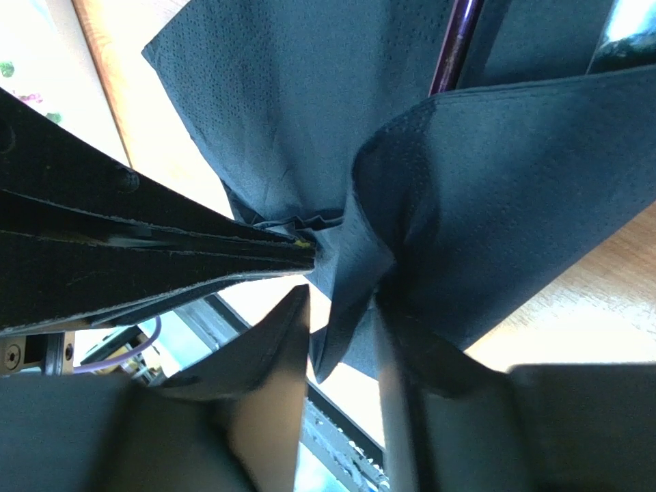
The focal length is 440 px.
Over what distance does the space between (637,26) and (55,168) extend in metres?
0.12

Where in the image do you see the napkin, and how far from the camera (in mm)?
(527, 164), 83 mm

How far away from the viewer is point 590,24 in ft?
0.23

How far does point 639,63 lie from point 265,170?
128mm

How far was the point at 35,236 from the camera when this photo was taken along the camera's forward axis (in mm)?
97

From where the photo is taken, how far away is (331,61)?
0.12m

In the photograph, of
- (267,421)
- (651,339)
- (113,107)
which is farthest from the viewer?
(113,107)

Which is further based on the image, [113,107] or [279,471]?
[113,107]

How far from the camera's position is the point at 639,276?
0.09m

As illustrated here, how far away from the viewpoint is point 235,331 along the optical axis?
15.02 inches

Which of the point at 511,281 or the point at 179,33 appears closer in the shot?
the point at 511,281

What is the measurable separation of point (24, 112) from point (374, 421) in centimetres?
23.3

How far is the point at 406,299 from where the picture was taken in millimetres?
127

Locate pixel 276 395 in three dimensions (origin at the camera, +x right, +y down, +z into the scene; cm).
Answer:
(-0.9, 2.8, 8.2)

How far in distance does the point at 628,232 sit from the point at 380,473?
282mm

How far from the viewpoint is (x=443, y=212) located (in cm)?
10.5

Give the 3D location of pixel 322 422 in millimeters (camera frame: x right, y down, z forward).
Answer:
(-4, 138, 343)

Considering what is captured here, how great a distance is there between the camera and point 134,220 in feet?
0.40
